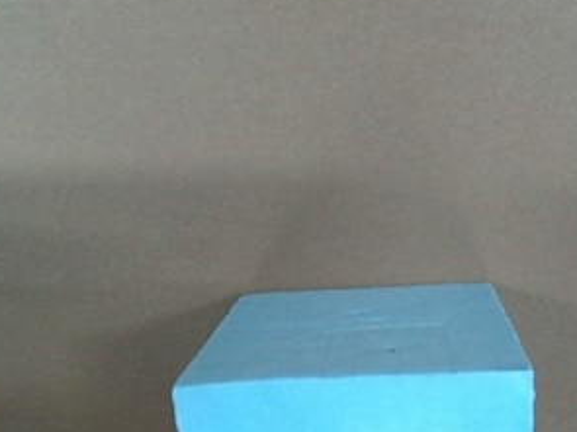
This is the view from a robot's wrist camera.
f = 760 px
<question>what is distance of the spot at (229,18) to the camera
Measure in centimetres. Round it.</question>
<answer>About 17 cm.</answer>
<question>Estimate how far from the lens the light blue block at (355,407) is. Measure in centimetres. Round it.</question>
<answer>About 12 cm.</answer>
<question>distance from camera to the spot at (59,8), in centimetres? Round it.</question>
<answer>About 18 cm.</answer>
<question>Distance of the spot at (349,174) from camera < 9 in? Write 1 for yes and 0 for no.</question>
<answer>1</answer>
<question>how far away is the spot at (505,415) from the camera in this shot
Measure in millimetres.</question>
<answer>About 117 mm.</answer>
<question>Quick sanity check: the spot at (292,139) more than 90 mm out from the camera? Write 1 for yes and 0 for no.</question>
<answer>1</answer>
